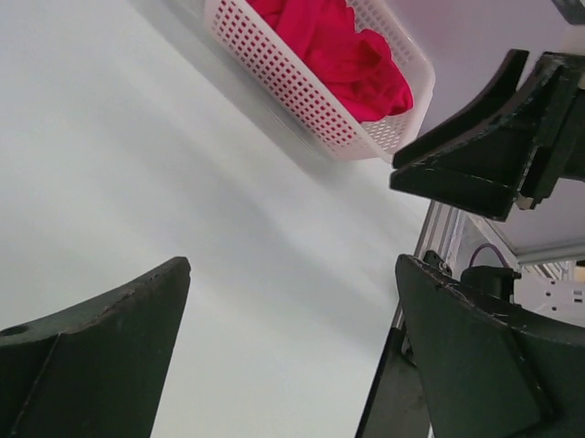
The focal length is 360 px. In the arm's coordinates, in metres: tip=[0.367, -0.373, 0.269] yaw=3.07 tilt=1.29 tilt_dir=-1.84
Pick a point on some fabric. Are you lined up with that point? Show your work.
Fabric: pixel (352, 61)
Spot straight below the gripper: (147, 315)
Offset right in the picture ≈ 0.206 m
Offset up in the picture ≈ 0.346 m
Picture right, in the arm's axes = (cos(yaw), sin(yaw)) = (cos(3.07), sin(3.07)) = (-0.997, 0.072)
Picture up, in the arm's axes = (-sin(yaw), cos(yaw)) = (-0.072, -0.997)
Move = offset right * picture right + offset up * picture up = 0.206 * (-0.997, 0.072) + 0.346 * (-0.072, -0.997) = (-0.230, -0.330) m
Target = tip + move = (0.367, -0.373) + (-0.230, -0.330) = (0.137, -0.703) m
Length of the move = sqrt((-0.230)^2 + (-0.330)^2) = 0.402 m
Lined up (within 0.02 m)? 0.402 >= 0.02, so no
